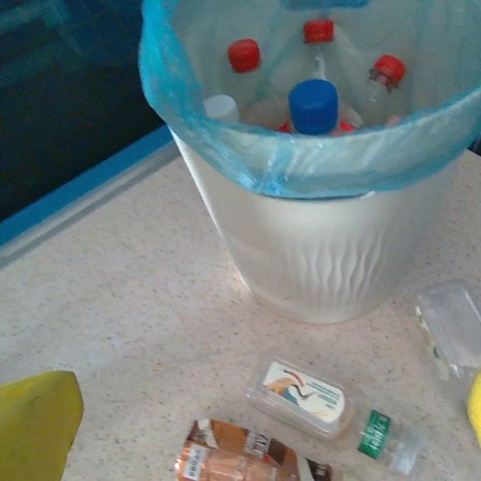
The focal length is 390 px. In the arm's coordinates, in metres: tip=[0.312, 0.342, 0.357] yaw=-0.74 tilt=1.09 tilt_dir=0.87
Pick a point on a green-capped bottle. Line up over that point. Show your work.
Green-capped bottle: pixel (317, 406)
Where the gripper would land: below the image
Error right in the image ≈ 0.017 m
Error up in the image ≈ 0.064 m
Image right, in the arm's axes = (cos(yaw), sin(yaw)) = (cos(-0.74), sin(-0.74)) = (0.738, -0.674)
Image up, in the arm's axes = (-sin(yaw), cos(yaw)) = (0.674, 0.738)
Move = error right × image right + error up × image up = 0.017 × (0.738, -0.674) + 0.064 × (0.674, 0.738) = (0.056, 0.036) m
New position = tip + move = (0.312, 0.342) + (0.056, 0.036) = (0.368, 0.378) m
Length of the move = √(0.056² + 0.036²) = 0.067 m
Already lined up (within 0.02 m)? 0.067 ≥ 0.02, so no
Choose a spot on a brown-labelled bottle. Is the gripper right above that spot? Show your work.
Brown-labelled bottle: pixel (236, 461)
Where the gripper would land: below the image
Error right in the image ≈ -0.055 m
Error up in the image ≈ 0.020 m
Image right, in the arm's axes = (cos(yaw), sin(yaw)) = (cos(-0.74), sin(-0.74)) = (0.738, -0.674)
Image up, in the arm's axes = (-sin(yaw), cos(yaw)) = (0.674, 0.738)
Move = error right × image right + error up × image up = -0.055 × (0.738, -0.674) + 0.020 × (0.674, 0.738) = (-0.027, 0.052) m
New position = tip + move = (0.312, 0.342) + (-0.027, 0.052) = (0.285, 0.394) m
Length of the move = √((-0.027)² + 0.052²) = 0.059 m
Lined up (within 0.02 m)? 0.059 ≥ 0.02, so no
